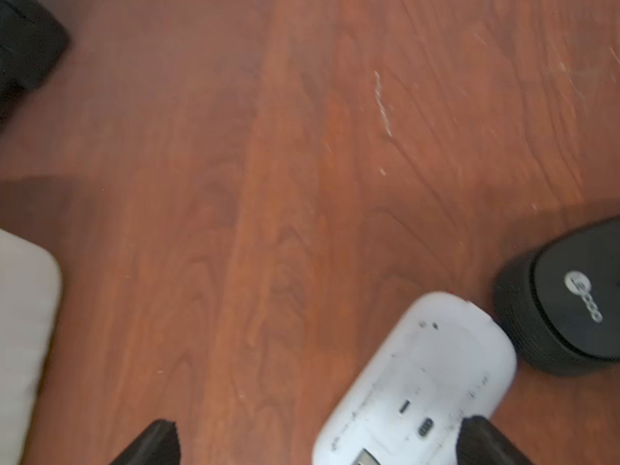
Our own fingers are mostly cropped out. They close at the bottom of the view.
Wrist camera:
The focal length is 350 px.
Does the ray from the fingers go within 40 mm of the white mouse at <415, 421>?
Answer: No.
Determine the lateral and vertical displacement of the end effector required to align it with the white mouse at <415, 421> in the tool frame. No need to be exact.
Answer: Right: 42 mm, down: 50 mm.
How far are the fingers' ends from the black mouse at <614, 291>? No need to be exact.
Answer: 145 mm.
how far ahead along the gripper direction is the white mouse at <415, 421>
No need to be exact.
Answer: 45 mm.
